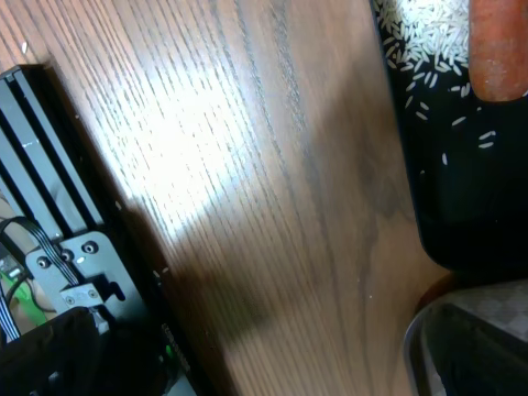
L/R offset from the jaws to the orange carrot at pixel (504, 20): Right by 109 millimeters.
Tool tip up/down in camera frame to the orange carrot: Up.
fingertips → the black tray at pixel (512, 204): 188 millimeters.
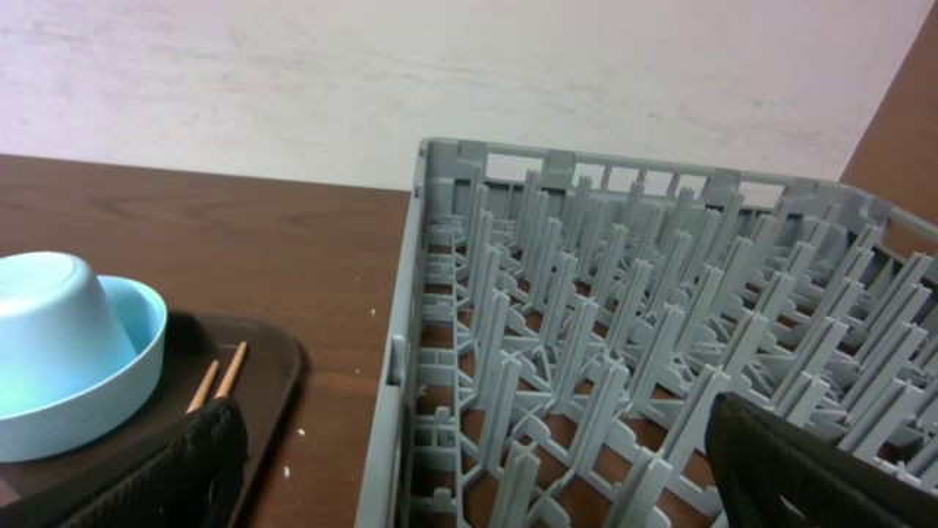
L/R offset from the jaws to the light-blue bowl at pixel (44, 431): Left by 208 millimeters.
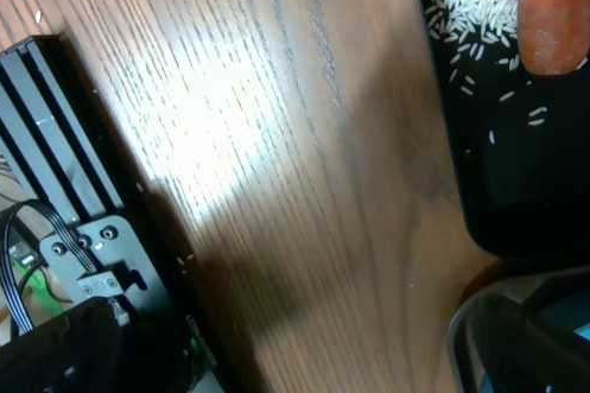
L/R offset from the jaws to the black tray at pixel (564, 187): Right by 149 millimeters.
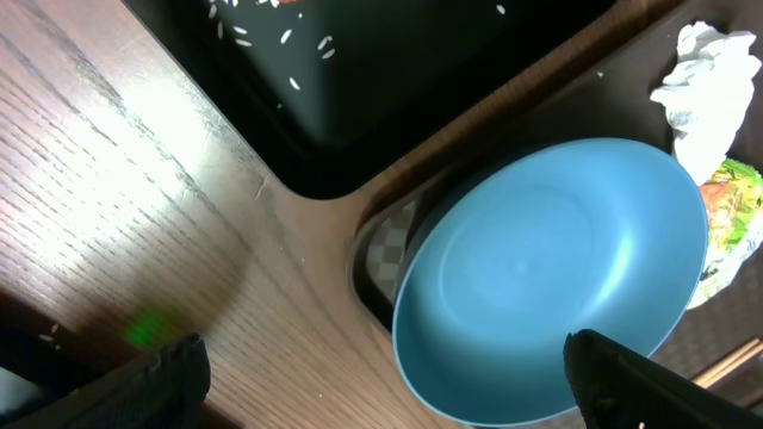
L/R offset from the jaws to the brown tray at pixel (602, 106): Right by 134 millimeters.
